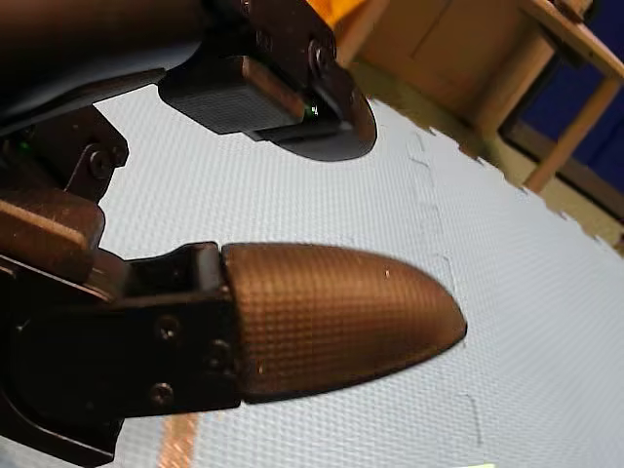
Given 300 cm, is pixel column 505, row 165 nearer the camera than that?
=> Yep
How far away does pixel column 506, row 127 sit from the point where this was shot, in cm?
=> 233.3 cm
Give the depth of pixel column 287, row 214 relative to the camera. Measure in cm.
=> 35.6 cm
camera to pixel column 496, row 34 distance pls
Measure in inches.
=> 83.3 in
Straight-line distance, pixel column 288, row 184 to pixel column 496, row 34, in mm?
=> 2082 mm
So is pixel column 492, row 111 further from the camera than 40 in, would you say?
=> Yep
